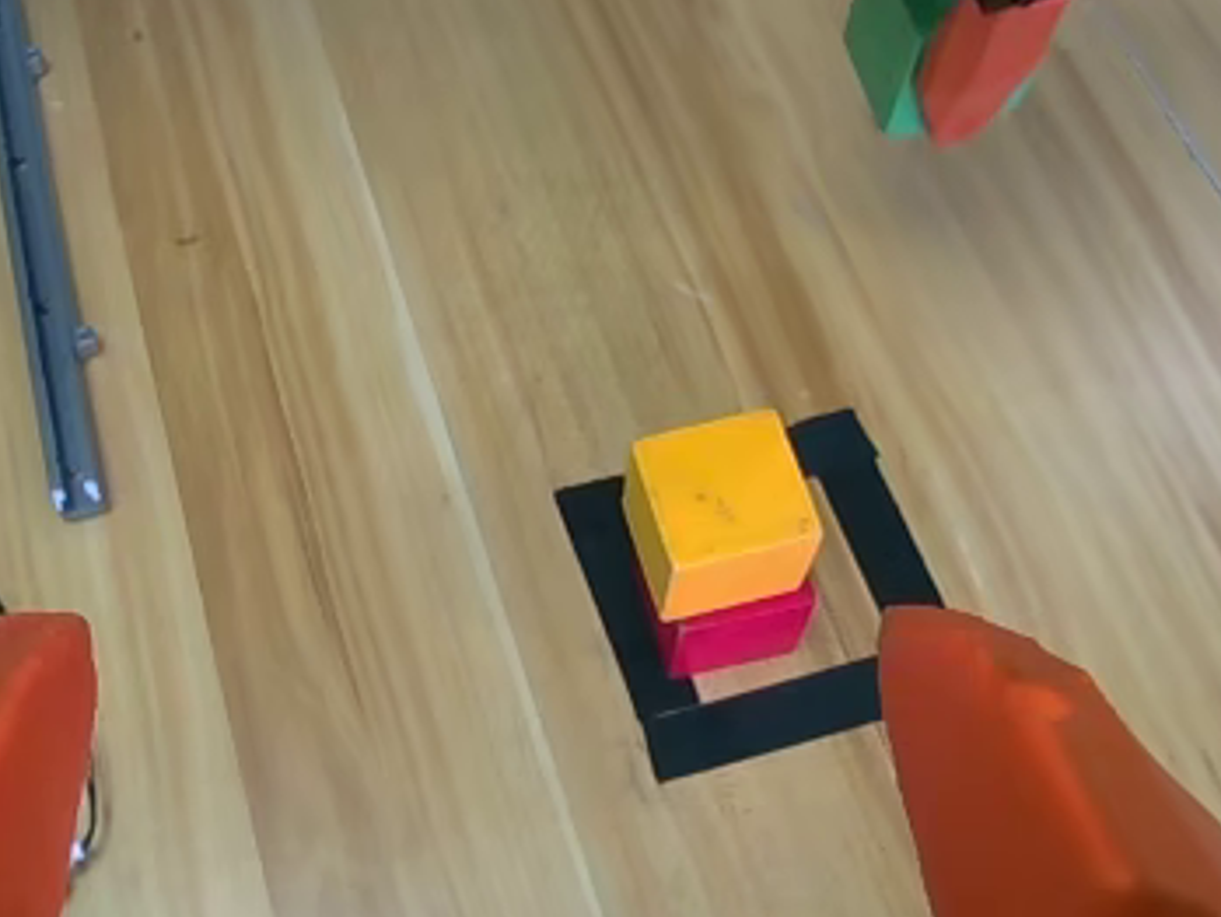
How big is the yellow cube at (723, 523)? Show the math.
Actual size ≈ 4.9 cm
Opposite edges: (700, 428), (744, 604)
Size in pixels = √((744 - 700)² + (604 - 428)²) = 181 px
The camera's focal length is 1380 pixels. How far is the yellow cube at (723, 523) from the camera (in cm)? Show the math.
Distance from the camera = focal length · actual size / size in pixels = 1380 · 4.9 / 181 = 37.4 cm
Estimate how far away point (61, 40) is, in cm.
54.1
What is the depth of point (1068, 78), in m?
0.497
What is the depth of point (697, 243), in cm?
48.0
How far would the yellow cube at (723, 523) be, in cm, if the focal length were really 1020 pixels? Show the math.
Distance from the camera = focal length · actual size / size in pixels = 1020 · 4.9 / 181 = 27.6 cm
